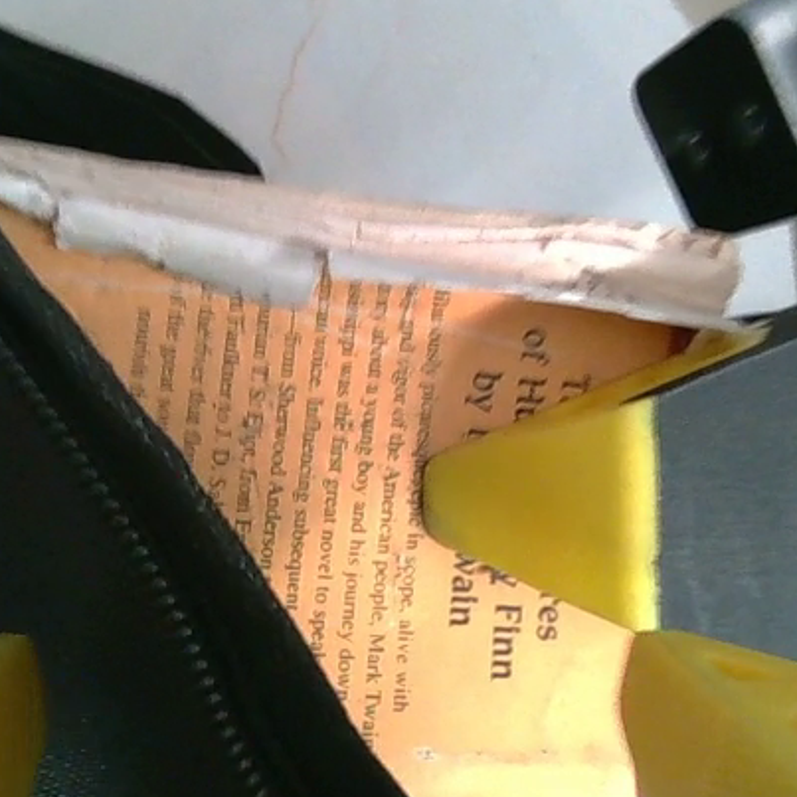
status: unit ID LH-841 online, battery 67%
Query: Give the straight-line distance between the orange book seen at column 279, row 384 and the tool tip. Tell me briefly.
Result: 0.053 m from the fingertips.
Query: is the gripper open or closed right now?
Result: The gripper looks open, with its yellow fingers spread apart.
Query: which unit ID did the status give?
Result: LH-841
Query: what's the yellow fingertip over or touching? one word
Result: book
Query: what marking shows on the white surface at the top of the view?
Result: a thin brownish crack-like line
